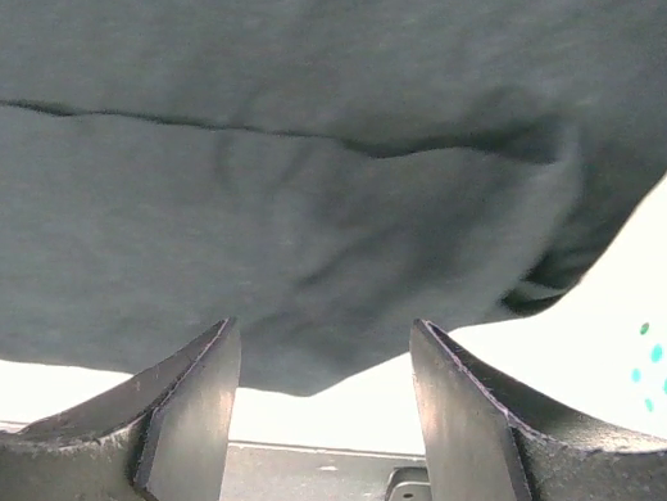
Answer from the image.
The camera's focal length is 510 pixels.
(1) I'd like to know the distance between the surface at (162, 329) and the surface at (96, 297). Answer in millimetres. Just the number.
Solution: 31
(2) I'd like to know the distance between the surface at (582, 234) and the surface at (648, 58). Answer in millimetres. Just the number.
Solution: 64
(3) I'd like to know the distance between the surface at (386, 72) and the surface at (58, 339). Answer in millimetres. Just the number.
Solution: 189
(4) Would you say the surface at (96, 297) or the surface at (316, 388) is farther from the camera?
Solution: surface at (316, 388)
